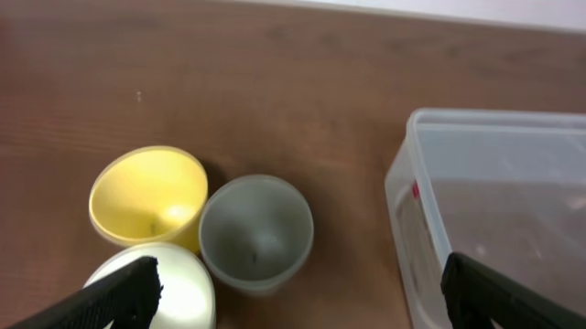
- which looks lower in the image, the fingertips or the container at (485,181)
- The fingertips are lower in the image.
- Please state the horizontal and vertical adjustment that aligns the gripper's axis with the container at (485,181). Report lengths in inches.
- In the gripper's frame, pointing the fingers straight at the container at (485,181) calls for a shift of 8.7 in right and 3.8 in down.
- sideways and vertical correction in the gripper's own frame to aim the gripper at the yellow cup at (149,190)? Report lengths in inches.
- To line the gripper up with the yellow cup at (149,190) in its own frame, it should move 4.9 in left and 2.4 in down.
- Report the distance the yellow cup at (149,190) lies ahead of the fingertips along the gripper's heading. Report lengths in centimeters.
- I'd say 14.8 cm.
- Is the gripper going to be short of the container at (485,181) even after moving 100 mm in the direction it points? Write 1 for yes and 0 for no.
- 1
